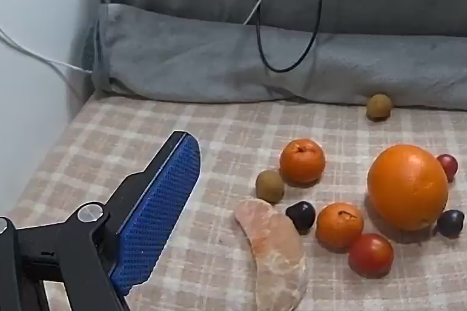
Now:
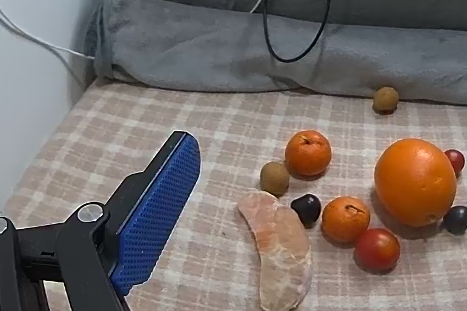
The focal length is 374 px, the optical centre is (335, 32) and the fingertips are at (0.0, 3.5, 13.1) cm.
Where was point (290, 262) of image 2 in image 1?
[284, 268]
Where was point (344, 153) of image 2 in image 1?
[338, 161]
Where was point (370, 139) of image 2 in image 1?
[364, 146]
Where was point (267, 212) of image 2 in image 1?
[262, 219]
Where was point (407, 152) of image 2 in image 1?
[398, 157]
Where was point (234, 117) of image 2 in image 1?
[229, 127]
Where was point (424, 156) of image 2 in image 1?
[416, 161]
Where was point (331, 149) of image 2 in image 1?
[324, 157]
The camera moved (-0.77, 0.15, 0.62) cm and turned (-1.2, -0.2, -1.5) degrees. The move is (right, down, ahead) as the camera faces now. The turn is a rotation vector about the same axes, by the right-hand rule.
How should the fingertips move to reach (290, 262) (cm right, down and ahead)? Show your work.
Match in image 1: (284, 268)
Lens distortion: too large to triangulate
Depth ≈ 21.7 cm
Right of the camera ≈ -3.0 cm
Down from the camera ≈ 15.6 cm
From the fingertips = (right, down, depth) - fingertips = (-3.0, 15.6, 21.7) - (0.0, 3.5, 13.1) = (-3.0, 12.1, 8.6) cm
Between the fingers? no
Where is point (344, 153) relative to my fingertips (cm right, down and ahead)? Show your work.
Match in image 1: (338, 161)
Lens distortion: small
Corrected for the turn = (338, 161) rotated by (1.2, 0.2, 1.5) degrees = (336, 152)
Disparity in x = 336 - 344 = -8 px, too small to triangulate
Depth ≈ 34.5 cm
Right of the camera ≈ 1.0 cm
Down from the camera ≈ 11.6 cm
From the fingertips = (right, down, depth) - fingertips = (1.0, 11.6, 34.5) - (0.0, 3.5, 13.1) = (1.0, 8.1, 21.4) cm
Between the fingers? no
